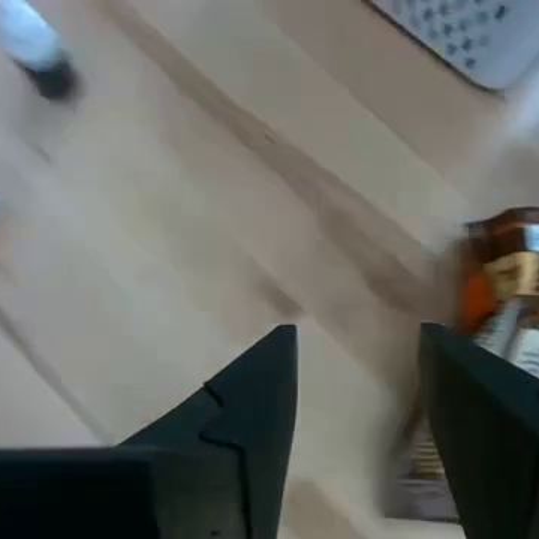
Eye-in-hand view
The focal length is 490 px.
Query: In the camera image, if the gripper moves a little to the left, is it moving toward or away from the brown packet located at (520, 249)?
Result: away from
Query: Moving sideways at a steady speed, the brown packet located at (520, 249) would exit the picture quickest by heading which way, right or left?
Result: right
